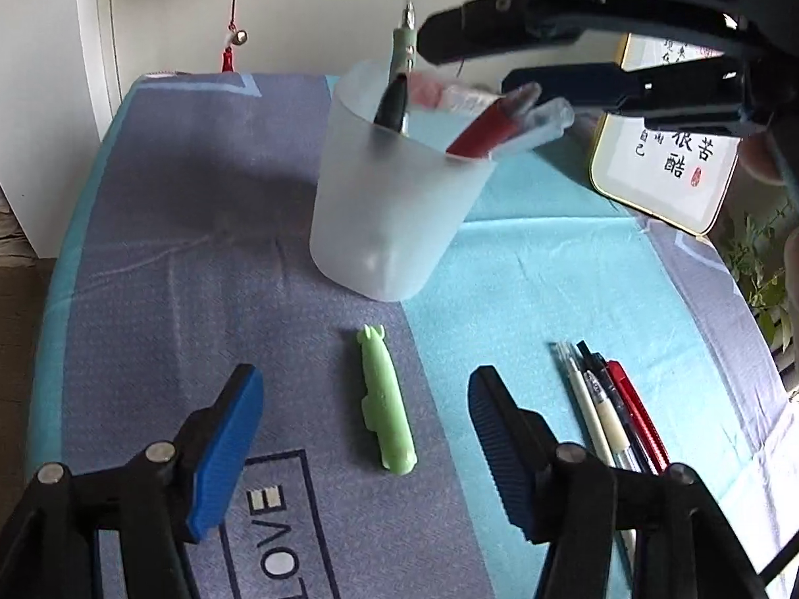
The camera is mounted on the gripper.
Depth estimate for the green pen cap, please. Roughly is fine.
Its depth is about 16 centimetres.

How wide should I open the fingers to get around the green pen cap? Roughly is fine.
Probably around 2 centimetres.

Between the red pen at (491, 128) and the frosted plastic cup at (396, 197), how far is it? Roughly is fine.
The distance is about 5 centimetres.

